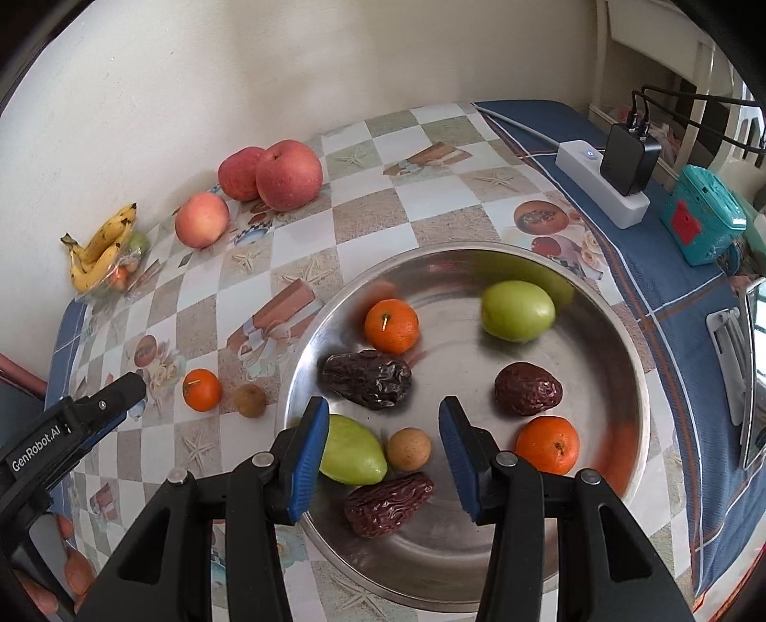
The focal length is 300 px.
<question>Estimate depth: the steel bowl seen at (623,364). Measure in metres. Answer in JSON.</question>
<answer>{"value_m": 0.134}</answer>
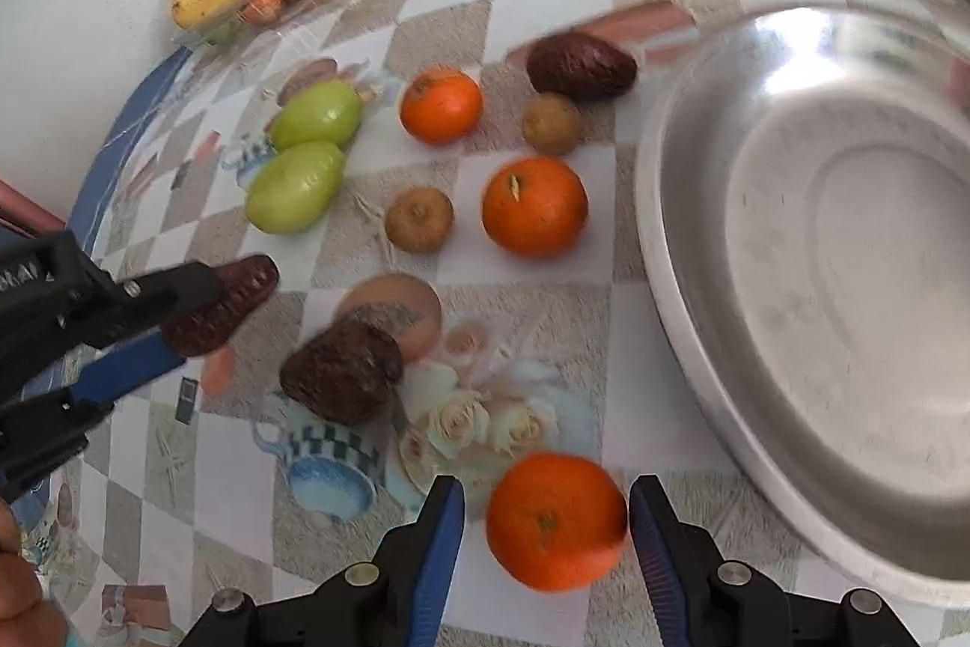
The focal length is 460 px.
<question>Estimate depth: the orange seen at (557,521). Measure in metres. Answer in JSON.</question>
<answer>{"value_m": 0.106}</answer>
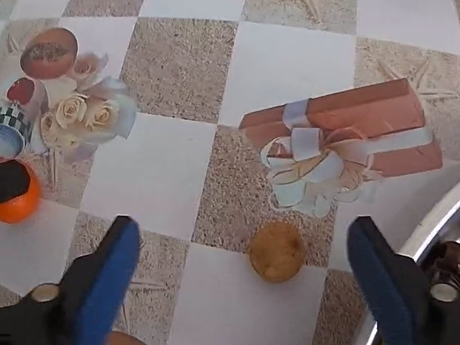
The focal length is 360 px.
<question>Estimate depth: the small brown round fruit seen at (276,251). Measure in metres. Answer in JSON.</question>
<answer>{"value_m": 0.135}</answer>
